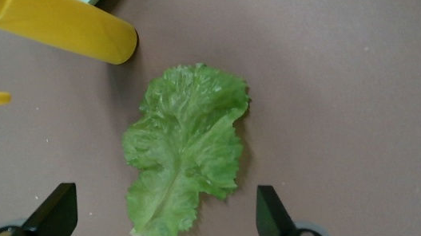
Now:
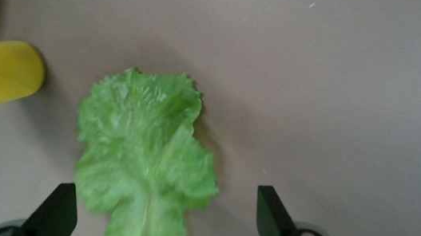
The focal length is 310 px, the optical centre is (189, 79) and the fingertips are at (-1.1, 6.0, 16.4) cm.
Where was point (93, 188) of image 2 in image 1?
[135, 146]
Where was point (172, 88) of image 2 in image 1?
[228, 85]
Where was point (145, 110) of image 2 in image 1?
[200, 95]
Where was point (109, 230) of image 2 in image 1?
[134, 186]
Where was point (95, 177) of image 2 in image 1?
[141, 138]
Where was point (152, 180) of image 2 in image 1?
[184, 160]
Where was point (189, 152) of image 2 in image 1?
[224, 136]
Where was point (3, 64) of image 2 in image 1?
[113, 29]
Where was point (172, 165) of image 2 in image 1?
[205, 147]
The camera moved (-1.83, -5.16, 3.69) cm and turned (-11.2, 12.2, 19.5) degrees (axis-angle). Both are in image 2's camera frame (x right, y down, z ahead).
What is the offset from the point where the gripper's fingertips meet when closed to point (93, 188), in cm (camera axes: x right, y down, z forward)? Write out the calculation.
In image 1: (135, 146)
Lens distortion: small
Corrected for the turn = (135, 146) rotated by (11.2, -12.2, -19.5) degrees = (84, 113)
Shift in y = 113 − 188 = -75 px
Pixels from centre = 113 − 79 = 34 px
Depth = (focal length × move down − pixels from centre × move ahead) ÷ shift = (310 × (-5.16) − 34 × 3.69) ÷ (-75) = (-1599.6 − 125.46) ÷ (-75) = -1725.06 ÷ (-75) = 23.0 cm
Right of the camera = (x − centre x) × depth ÷ focal length = (93 − 189) × 23.0 ÷ 310 = -7.1 cm
Down from the camera = (y − centre y) × depth ÷ focal length = (188 − 79) × 23.0 ÷ 310 = 8.1 cm
From the fingertips = (right, down, depth) − fingertips = (-7.1, 8.1, 23.0) − (-1.1, 6.0, 16.4) = (-6.0, 2.1, 6.6) cm
Between the fingers? no
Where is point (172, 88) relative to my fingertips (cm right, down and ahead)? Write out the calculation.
In image 1: (228, 85)
Lens distortion: small
Corrected for the turn = (228, 85) rotated by (11.2, -12.2, -19.5) degrees = (152, 23)
Shift in y = 23 − 88 = -65 px
Pixels from centre = 23 − 79 = -56 px
Depth = (focal length × move down − pixels from centre × move ahead) ÷ shift = (310 × (-5.16) − (-56) × 3.69) ÷ (-65) = (-1599.6 − (-206.64)) ÷ (-65) = -1392.96 ÷ (-65) = 21.4 cm
Right of the camera = (x − centre x) × depth ÷ focal length = (172 − 189) × 21.4 ÷ 310 = -1.2 cm
Down from the camera = (y − centre y) × depth ÷ focal length = (88 − 79) × 21.4 ÷ 310 = 0.6 cm
From the fingertips = (right, down, depth) − fingertips = (-1.2, 0.6, 21.4) − (-1.1, 6.0, 16.4) = (-0.1, -5.4, 5.0) cm
Between the fingers? no
